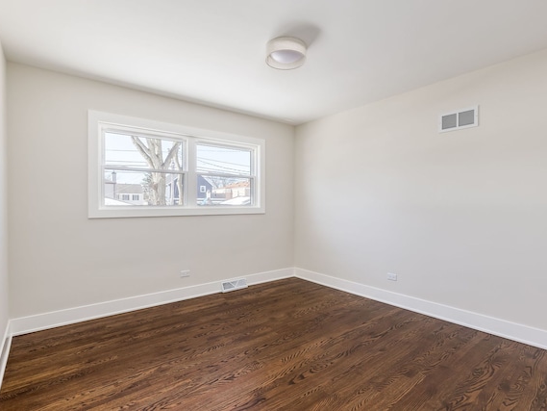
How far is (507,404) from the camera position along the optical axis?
1.86 m

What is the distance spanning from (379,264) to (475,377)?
1.78m

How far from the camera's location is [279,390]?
6.59 ft

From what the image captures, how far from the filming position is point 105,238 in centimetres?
336

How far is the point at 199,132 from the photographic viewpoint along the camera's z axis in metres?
4.05

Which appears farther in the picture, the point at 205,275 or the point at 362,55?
the point at 205,275

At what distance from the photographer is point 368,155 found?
3992mm

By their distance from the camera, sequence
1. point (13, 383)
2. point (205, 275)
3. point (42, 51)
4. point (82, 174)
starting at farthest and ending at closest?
point (205, 275) → point (82, 174) → point (42, 51) → point (13, 383)

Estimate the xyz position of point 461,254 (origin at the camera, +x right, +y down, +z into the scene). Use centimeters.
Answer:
(200, 52, 309)

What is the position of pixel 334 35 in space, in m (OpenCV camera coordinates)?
(0.49, -1.36, 2.35)

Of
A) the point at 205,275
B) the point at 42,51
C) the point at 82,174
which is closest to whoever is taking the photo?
the point at 42,51

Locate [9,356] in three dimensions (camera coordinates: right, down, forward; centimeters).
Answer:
(-216, 123, 245)

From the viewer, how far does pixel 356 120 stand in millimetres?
4135

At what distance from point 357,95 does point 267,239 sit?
2.51 meters

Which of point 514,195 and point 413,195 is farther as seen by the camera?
point 413,195

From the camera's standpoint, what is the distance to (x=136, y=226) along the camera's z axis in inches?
140

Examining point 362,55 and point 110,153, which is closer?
point 362,55

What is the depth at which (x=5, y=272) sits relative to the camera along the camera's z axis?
104 inches

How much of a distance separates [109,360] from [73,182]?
1850 mm

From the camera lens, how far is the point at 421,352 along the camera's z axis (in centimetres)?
250

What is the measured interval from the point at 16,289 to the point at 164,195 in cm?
172

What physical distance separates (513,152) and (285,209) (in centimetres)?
314

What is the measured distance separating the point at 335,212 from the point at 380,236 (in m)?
0.82
